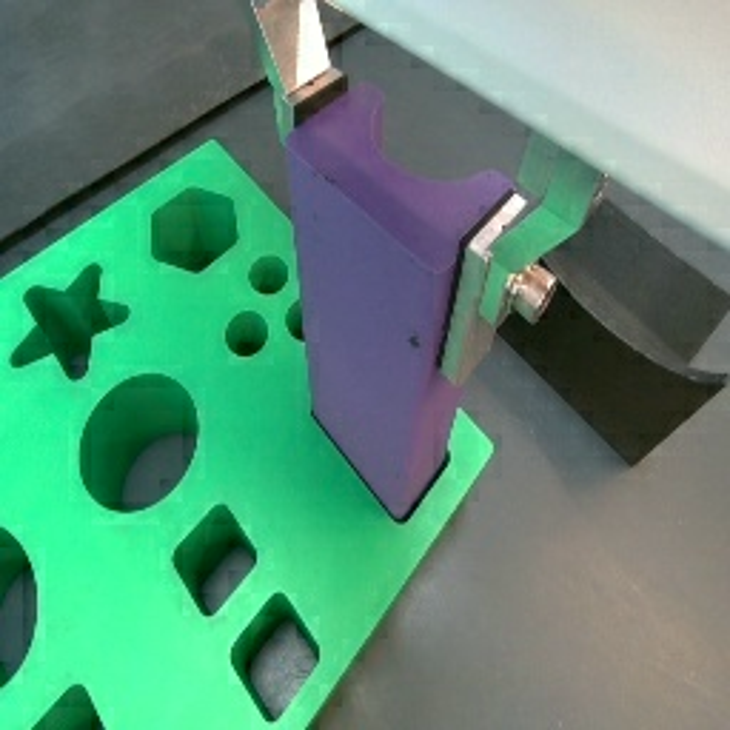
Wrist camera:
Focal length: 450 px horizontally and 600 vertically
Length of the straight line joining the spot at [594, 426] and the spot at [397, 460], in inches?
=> approx 6.8 in
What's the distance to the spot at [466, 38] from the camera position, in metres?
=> 0.072 m from the camera.
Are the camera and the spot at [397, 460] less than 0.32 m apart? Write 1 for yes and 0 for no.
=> 1
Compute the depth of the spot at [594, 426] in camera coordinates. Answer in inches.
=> Roughly 10.9 in from the viewpoint.
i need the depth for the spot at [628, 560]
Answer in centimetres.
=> Depth: 24.7 cm.
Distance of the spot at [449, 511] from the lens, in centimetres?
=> I'd estimate 20.2 cm.
